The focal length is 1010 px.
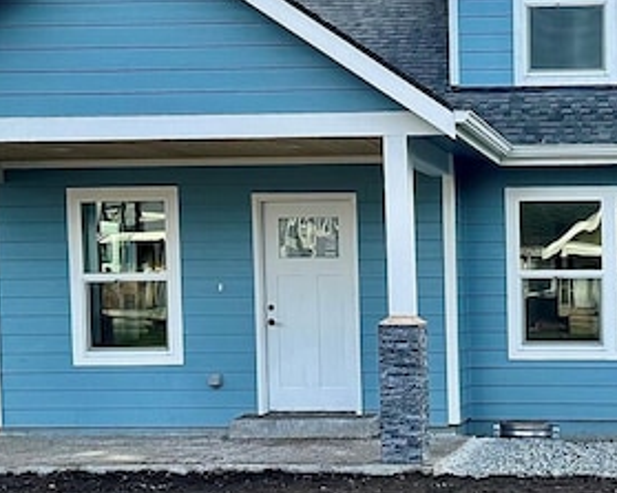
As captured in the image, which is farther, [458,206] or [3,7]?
[458,206]

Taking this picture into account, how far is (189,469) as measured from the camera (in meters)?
7.78

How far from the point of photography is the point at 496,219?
9010 millimetres

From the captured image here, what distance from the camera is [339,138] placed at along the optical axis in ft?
24.7

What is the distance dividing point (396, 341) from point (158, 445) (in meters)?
2.62

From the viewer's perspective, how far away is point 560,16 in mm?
9006

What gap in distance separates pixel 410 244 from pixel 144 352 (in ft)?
11.1

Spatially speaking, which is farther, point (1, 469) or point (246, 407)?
point (246, 407)

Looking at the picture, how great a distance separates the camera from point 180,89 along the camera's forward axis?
24.3 ft

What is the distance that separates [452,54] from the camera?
9.19 metres

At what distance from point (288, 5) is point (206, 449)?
371cm

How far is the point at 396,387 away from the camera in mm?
7420

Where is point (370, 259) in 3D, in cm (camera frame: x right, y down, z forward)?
(57, 11, 923)

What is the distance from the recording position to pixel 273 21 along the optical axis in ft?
23.6

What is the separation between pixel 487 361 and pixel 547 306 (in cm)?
73

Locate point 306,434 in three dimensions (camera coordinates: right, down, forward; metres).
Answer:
(-0.01, 1.58, 8.82)

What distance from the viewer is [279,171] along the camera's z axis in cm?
927

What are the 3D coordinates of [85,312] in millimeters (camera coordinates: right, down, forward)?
(-2091, 605, 9699)

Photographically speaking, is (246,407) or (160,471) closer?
(160,471)

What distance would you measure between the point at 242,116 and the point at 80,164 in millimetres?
2761

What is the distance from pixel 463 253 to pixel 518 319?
0.77 metres
